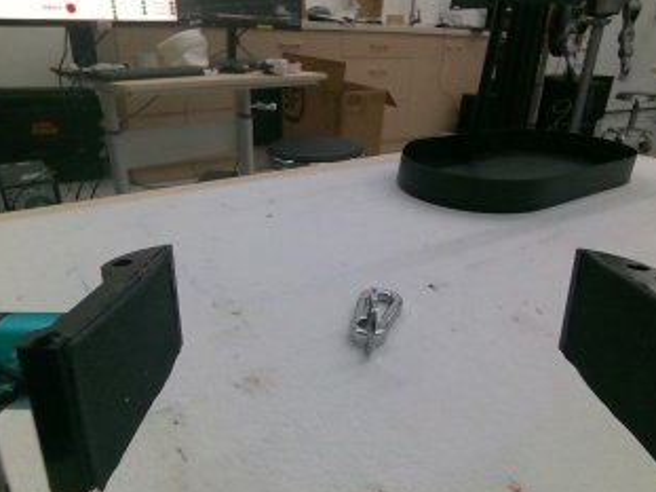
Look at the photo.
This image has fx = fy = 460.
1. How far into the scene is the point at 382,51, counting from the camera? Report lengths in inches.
107.5
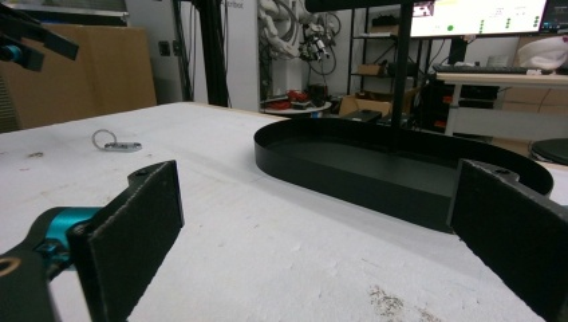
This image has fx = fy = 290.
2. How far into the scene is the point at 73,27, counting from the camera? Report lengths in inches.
63.3
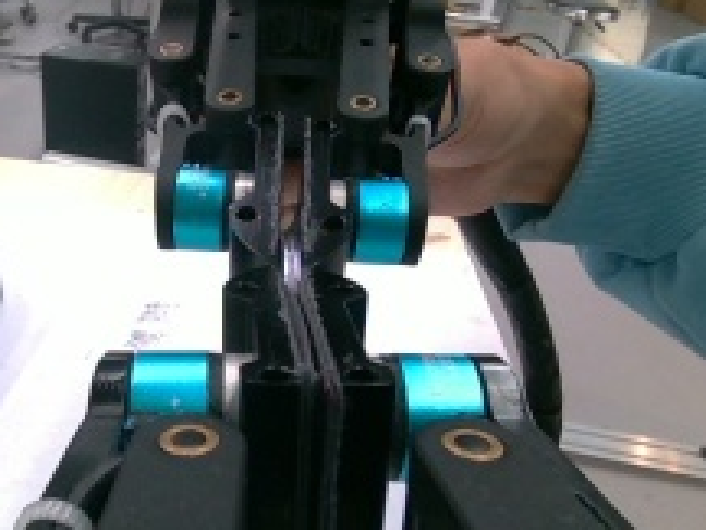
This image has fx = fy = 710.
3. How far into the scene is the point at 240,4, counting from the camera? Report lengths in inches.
6.4
